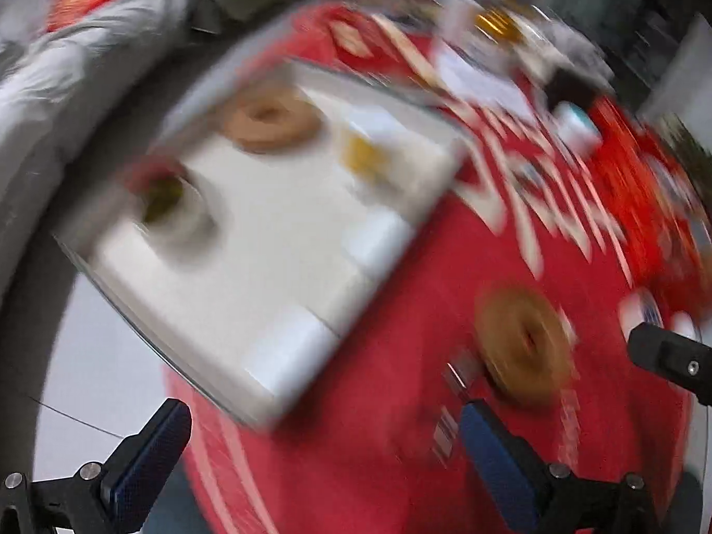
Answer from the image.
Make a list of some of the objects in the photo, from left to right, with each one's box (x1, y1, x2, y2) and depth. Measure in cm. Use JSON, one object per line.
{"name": "white tray", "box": [56, 62, 465, 427], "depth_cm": 18.7}
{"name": "brown ring", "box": [222, 89, 322, 153], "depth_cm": 23.1}
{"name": "white paper sheet", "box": [243, 304, 339, 401], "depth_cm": 17.5}
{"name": "yellow and white object", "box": [342, 106, 404, 183], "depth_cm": 17.7}
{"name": "white paper sheet", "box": [343, 206, 415, 280], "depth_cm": 20.5}
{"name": "white paper sheet", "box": [434, 42, 535, 123], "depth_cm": 30.8}
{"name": "brown ring", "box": [475, 286, 573, 405], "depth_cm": 17.1}

